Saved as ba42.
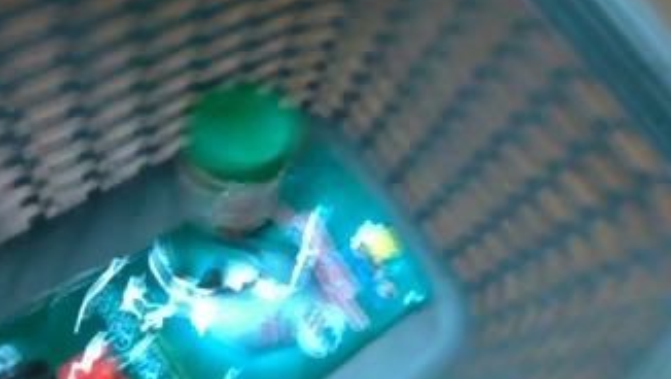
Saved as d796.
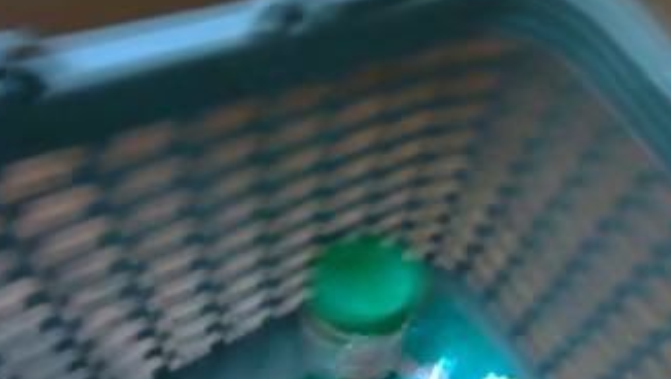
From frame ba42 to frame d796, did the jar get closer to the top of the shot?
No
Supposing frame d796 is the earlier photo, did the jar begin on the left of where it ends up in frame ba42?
No
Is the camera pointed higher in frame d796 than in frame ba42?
Yes
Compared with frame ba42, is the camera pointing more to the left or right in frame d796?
Left
